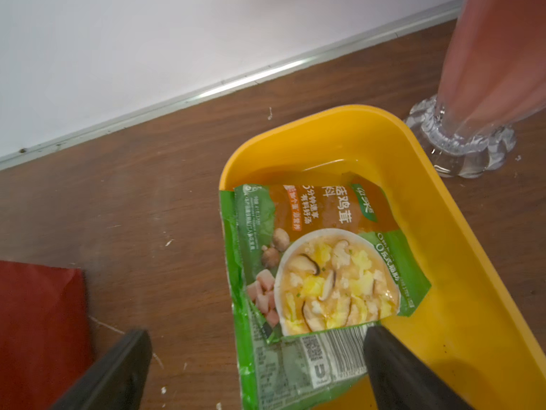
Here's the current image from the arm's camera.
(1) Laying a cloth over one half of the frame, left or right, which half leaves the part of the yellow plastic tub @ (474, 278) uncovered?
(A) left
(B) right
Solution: A
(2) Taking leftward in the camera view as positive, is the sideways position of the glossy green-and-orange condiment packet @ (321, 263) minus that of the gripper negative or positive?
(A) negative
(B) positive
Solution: A
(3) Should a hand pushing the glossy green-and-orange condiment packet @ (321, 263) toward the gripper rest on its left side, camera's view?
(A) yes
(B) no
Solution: B
